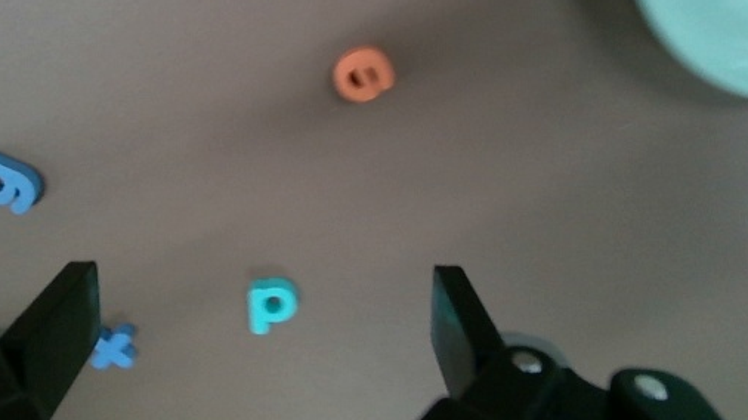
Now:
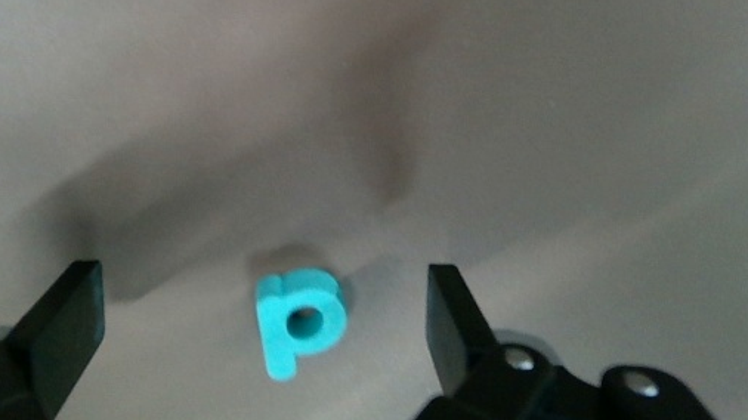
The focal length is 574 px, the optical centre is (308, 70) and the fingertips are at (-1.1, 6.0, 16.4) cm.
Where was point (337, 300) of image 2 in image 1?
[292, 294]
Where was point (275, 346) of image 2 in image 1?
[257, 316]
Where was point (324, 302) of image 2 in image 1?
[284, 294]
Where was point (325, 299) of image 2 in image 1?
[285, 293]
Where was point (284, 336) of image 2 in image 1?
[262, 311]
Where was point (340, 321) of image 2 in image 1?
[294, 305]
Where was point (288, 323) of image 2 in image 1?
[264, 304]
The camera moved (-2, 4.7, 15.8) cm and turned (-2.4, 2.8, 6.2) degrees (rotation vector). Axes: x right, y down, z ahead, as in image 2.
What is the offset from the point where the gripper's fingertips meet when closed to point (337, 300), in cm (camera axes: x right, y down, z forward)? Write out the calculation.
In image 1: (292, 294)
Lens distortion: small
With the camera's turn undone = (292, 294) rotated by (2.4, -2.8, -6.2) degrees = (287, 269)
Shift in x = 287 - 337 = -50 px
Pixels from centre = 287 - 308 = -21 px
Depth = (focal length × move right - pixels from centre × move ahead) / shift = (574 × (-2) - (-21) × 15.8) / (-50) = (-1148 - (-331.8)) / (-50) = -816.2 / (-50) = 16.3 cm
Right of the camera = (x - centre x) × depth / focal length = (337 - 308) × 16.3 / 574 = 0.8 cm
Down from the camera = (y - centre y) × depth / focal length = (300 - 70) × 16.3 / 574 = 6.5 cm
From the fingertips = (right, down, depth) - fingertips = (0.8, 6.5, 16.3) - (-1.1, 6.0, 16.4) = (1.9, 0.5, -0.1) cm
Is that point where the fingertips would close? yes
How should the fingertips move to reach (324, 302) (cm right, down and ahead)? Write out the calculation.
In image 1: (284, 294)
Lens distortion: small
With the camera's turn undone = (284, 294) rotated by (2.4, -2.8, -6.2) degrees = (279, 270)
Shift in x = 279 - 324 = -45 px
Pixels from centre = 279 - 308 = -29 px
Depth = (focal length × move right - pixels from centre × move ahead) / shift = (574 × (-2) - (-29) × 15.8) / (-45) = (-1148 - (-458.2)) / (-45) = -689.8 / (-45) = 15.3 cm
Right of the camera = (x - centre x) × depth / focal length = (324 - 308) × 15.3 / 574 = 0.4 cm
Down from the camera = (y - centre y) × depth / focal length = (302 - 70) × 15.3 / 574 = 6.2 cm
From the fingertips = (right, down, depth) - fingertips = (0.4, 6.2, 15.3) - (-1.1, 6.0, 16.4) = (1.5, 0.2, -1.1) cm
Is that point where the fingertips would close? yes
